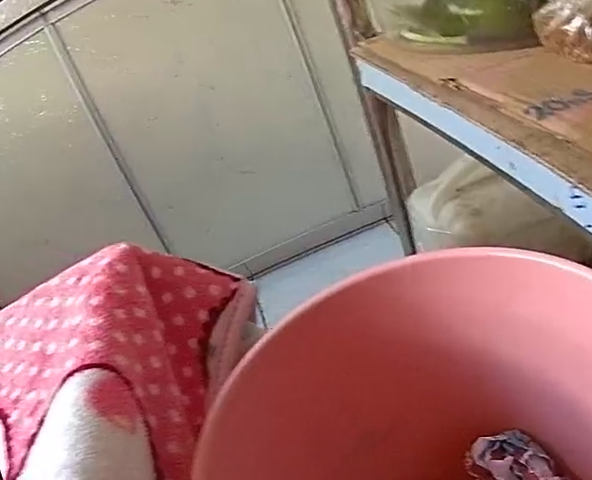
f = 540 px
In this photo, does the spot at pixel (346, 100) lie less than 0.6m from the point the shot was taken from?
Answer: no
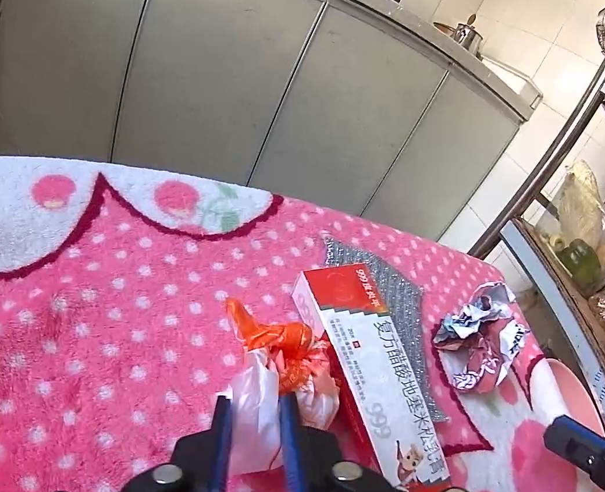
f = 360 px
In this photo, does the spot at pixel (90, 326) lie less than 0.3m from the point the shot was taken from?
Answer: yes
